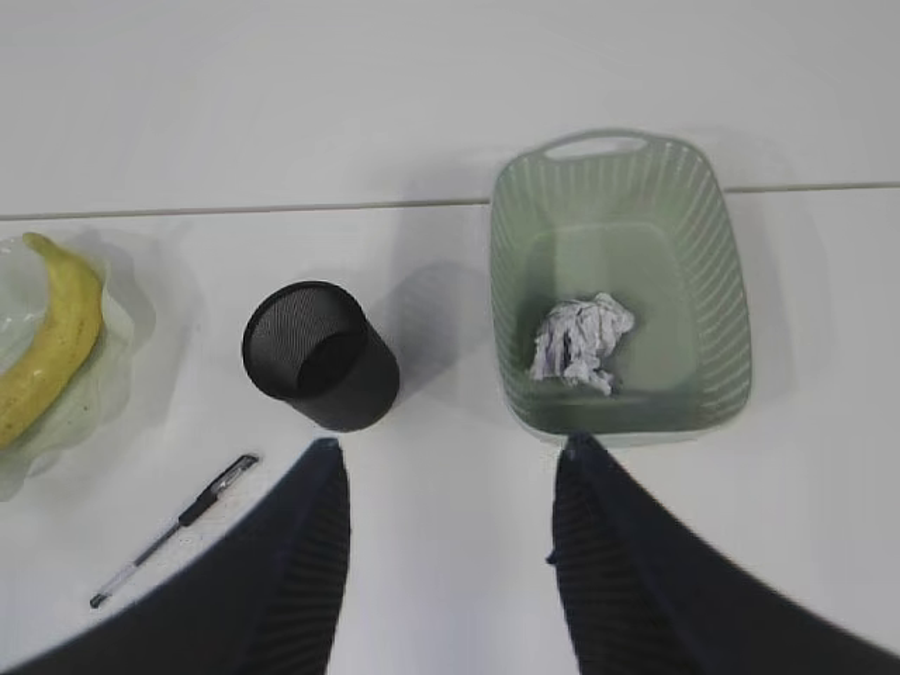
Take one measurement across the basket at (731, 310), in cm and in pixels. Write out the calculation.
Actual size ≈ 15.9 cm
Opposite edges: (491, 288), (741, 276)
Size in pixels = √((741 − 491)² + (288 − 276)²) = 250 px
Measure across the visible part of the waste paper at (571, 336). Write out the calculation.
Actual size ≈ 5.6 cm
Opposite edges: (539, 330), (616, 346)
Size in pixels = √((616 − 539)² + (346 − 330)²) = 79 px
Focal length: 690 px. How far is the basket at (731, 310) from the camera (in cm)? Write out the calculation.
Distance from the camera = focal length × actual size / size in pixels = 690 × 15.9 / 250 = 43.9 cm
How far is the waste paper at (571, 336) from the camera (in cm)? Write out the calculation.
Distance from the camera = focal length × actual size / size in pixels = 690 × 5.6 / 79 = 48.9 cm
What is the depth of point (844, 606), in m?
0.43
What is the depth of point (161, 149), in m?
0.65
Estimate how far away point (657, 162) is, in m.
0.49
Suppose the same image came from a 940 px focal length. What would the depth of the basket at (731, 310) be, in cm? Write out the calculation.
Distance from the camera = focal length × actual size / size in pixels = 940 × 15.9 / 250 = 59.8 cm
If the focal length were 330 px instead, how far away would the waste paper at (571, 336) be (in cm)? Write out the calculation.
Distance from the camera = focal length × actual size / size in pixels = 330 × 5.6 / 79 = 23.4 cm
